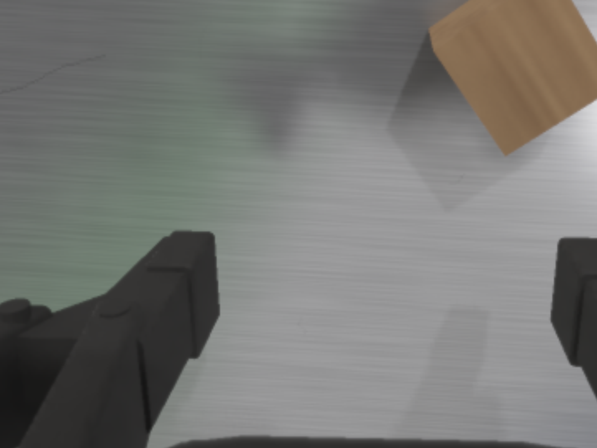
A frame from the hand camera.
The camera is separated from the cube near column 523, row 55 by 5 in.
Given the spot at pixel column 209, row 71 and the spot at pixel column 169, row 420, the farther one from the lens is the spot at pixel column 169, row 420.
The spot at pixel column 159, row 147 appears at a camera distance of 7 in.
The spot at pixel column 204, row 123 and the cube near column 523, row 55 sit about 3 in from each other.
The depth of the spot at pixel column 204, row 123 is 7 in.
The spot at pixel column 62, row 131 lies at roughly 7 in from the camera.
